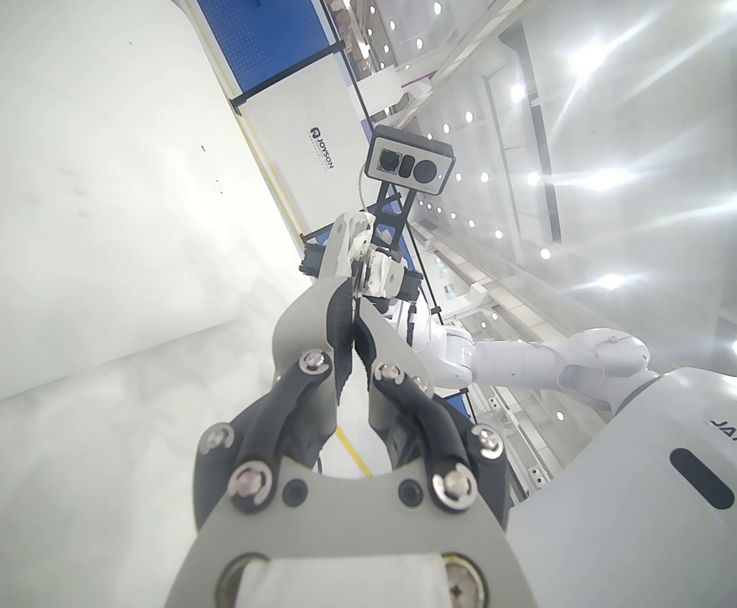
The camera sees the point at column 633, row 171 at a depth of 3.02 m.
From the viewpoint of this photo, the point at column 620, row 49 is 2.52 m away.
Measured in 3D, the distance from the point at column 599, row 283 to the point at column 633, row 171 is 1.73 m.
